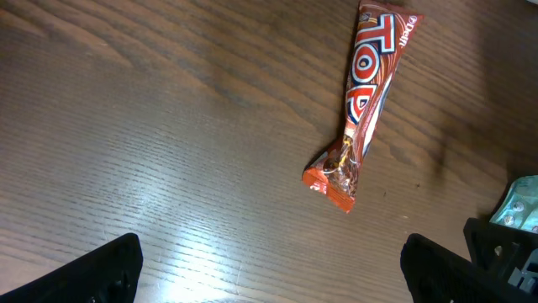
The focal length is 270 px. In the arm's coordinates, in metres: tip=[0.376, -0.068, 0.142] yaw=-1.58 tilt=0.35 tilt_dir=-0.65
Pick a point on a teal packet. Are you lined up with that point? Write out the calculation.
Teal packet: pixel (516, 215)
Where the gripper would land: (233, 160)
Offset right in the image ~ 0.302 m
Offset up in the image ~ -0.065 m
Image right, in the arm's axes = (cos(yaw), sin(yaw)) = (cos(-1.58), sin(-1.58)) = (-0.009, -1.000)
Image up, in the arm's axes = (-sin(yaw), cos(yaw)) = (1.000, -0.009)
Move = offset right * image right + offset up * image up = 0.302 * (-0.009, -1.000) + (-0.065) * (1.000, -0.009) = (-0.068, -0.301) m
Goal = tip + move = (0.376, -0.068) + (-0.068, -0.301) = (0.308, -0.369) m
Length of the move = sqrt((-0.068)**2 + (-0.301)**2) = 0.309 m
Lined up (within 0.02 m)? 0.309 >= 0.02, so no
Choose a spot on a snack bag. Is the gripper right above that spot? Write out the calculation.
Snack bag: pixel (387, 24)
Where the gripper would land: (233, 160)
Offset right in the image ~ 0.120 m
Offset up in the image ~ 0.113 m
Image right, in the arm's axes = (cos(yaw), sin(yaw)) = (cos(-1.58), sin(-1.58)) = (-0.009, -1.000)
Image up, in the arm's axes = (-sin(yaw), cos(yaw)) = (1.000, -0.009)
Move = offset right * image right + offset up * image up = 0.120 * (-0.009, -1.000) + 0.113 * (1.000, -0.009) = (0.112, -0.121) m
Goal = tip + move = (0.376, -0.068) + (0.112, -0.121) = (0.488, -0.189) m
Length of the move = sqrt(0.112**2 + (-0.121)**2) = 0.165 m
Lined up (within 0.02 m)? 0.165 >= 0.02, so no
